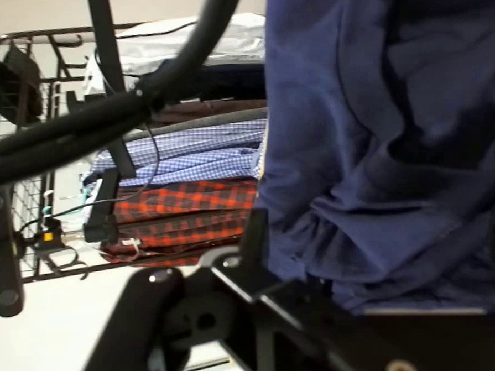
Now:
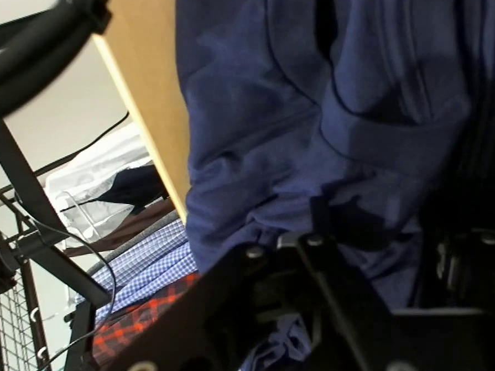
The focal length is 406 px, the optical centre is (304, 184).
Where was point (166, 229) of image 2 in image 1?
[196, 131]
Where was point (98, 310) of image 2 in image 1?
[122, 180]
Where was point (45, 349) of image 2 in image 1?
[51, 192]
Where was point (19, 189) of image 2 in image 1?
[100, 48]
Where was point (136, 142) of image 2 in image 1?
hidden
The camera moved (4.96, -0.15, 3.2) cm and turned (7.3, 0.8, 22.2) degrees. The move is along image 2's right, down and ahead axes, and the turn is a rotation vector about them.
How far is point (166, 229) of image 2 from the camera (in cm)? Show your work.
In image 1: (196, 131)
Lens distortion: small
Corrected for the turn = (196, 131) rotated by (-7.3, -0.8, -22.2) degrees = (188, 227)
Shift in x = 188 - 166 = 22 px
Pixels from centre = 188 - 304 = -116 px
Depth = (focal length × move right - pixels from centre × move ahead) / shift = (406 × 4.96 - (-116) × 3.2) / 22 = (2013.76 - (-371.2)) / 22 = 2384.96 / 22 = 108.4 cm
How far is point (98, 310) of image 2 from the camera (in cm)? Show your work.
In image 1: (122, 180)
Lens distortion: small
Corrected for the turn = (122, 180) rotated by (-7.3, -0.8, -22.2) degrees = (134, 303)
Shift in x = 134 - 98 = 36 px
Pixels from centre = 134 - 304 = -170 px
Depth = (focal length × move right - pixels from centre × move ahead) / shift = (406 × 4.96 - (-170) × 3.2) / 36 = (2013.76 - (-544)) / 36 = 2557.76 / 36 = 71.0 cm
